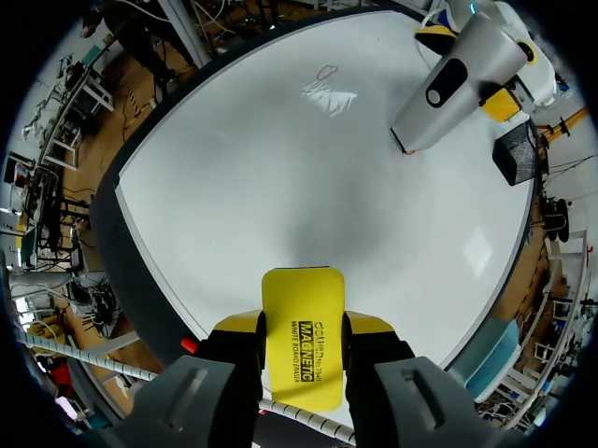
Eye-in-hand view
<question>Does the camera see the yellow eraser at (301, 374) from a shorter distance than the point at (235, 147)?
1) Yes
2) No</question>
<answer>1)</answer>
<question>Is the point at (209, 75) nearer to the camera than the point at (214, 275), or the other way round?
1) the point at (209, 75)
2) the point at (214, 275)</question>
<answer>2)</answer>
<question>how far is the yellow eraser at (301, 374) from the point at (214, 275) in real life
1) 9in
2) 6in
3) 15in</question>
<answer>2)</answer>
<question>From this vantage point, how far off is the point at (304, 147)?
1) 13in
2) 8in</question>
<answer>2)</answer>
